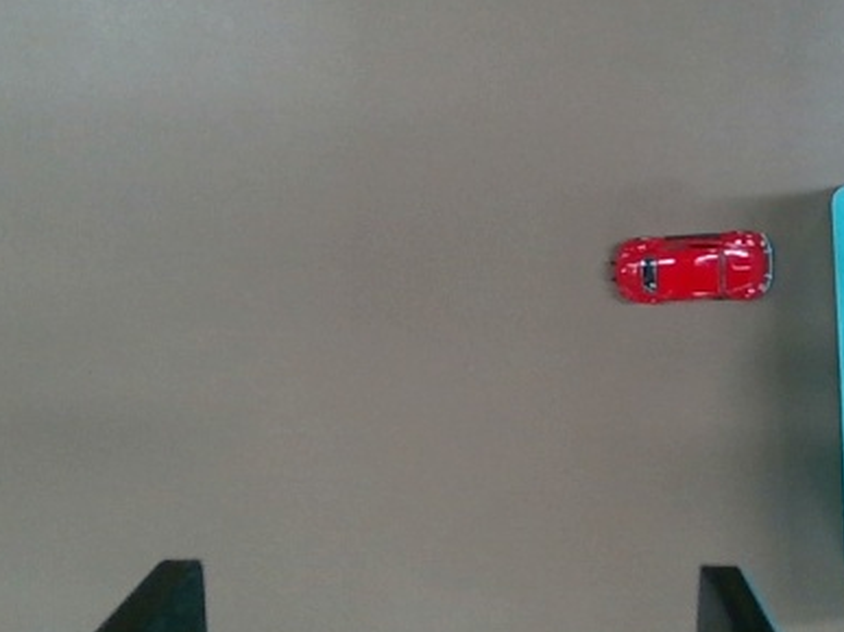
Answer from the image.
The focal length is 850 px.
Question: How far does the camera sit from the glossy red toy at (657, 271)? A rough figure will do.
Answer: 0.58 metres.

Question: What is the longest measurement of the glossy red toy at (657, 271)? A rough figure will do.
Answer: 0.11 metres.

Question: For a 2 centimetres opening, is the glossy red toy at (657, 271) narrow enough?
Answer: No.

